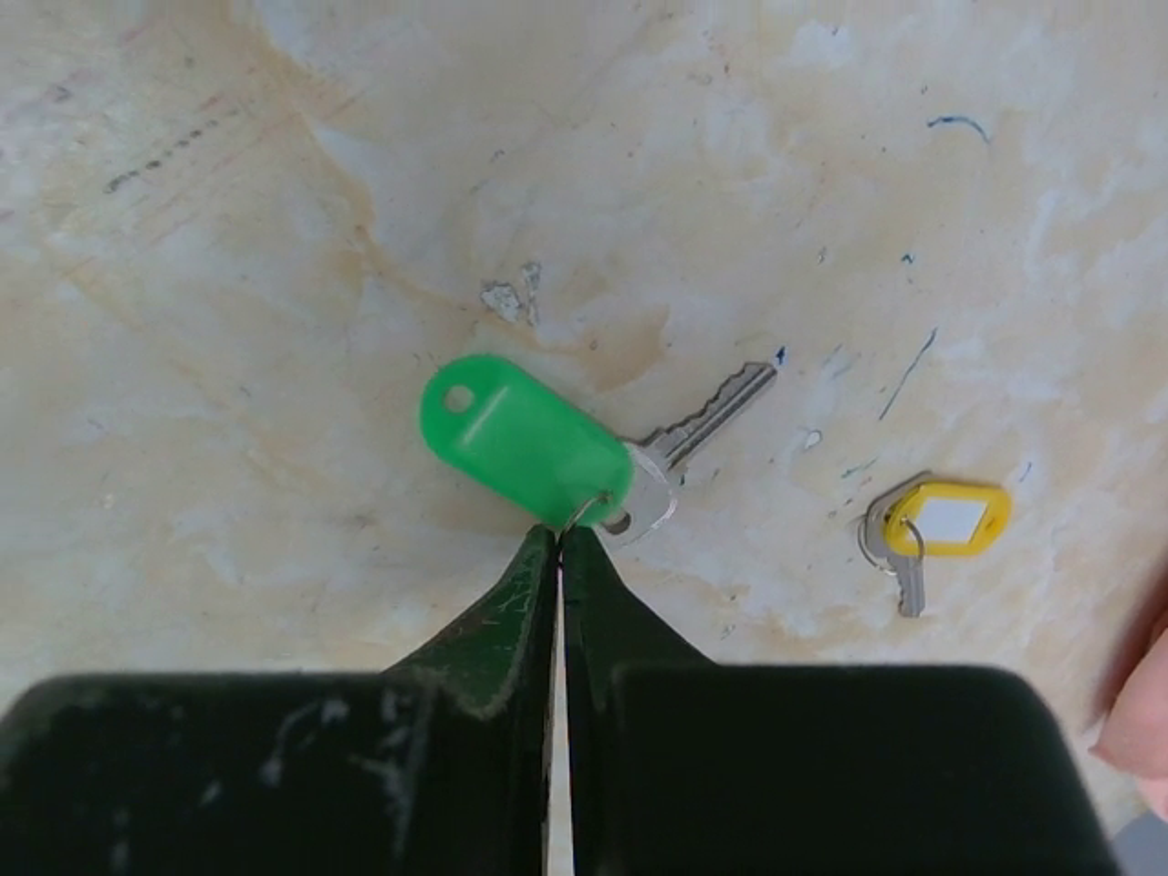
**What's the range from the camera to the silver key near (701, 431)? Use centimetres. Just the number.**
15.6

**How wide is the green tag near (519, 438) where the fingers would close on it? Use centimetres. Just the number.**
2.2

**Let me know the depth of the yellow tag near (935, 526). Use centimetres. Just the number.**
19.6

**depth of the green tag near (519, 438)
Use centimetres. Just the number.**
13.6

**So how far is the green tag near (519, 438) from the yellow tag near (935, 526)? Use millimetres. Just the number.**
127

